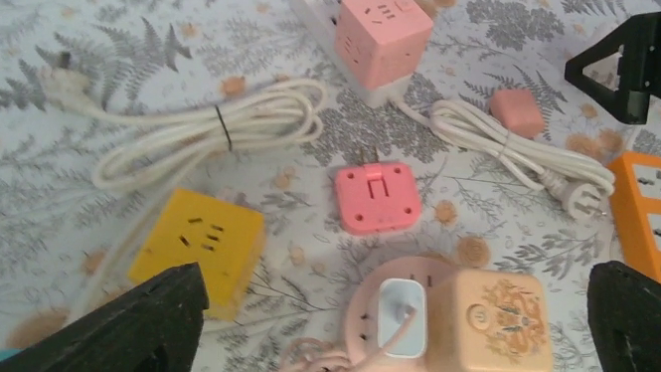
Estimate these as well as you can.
Question: If this photo were printed across a two-page spread, which page would the yellow cube adapter be on, left or right?
A. right
B. left
Answer: B.

Question: Is the yellow cube adapter's pixel x-coordinate greater than half the image width?
A. yes
B. no
Answer: B.

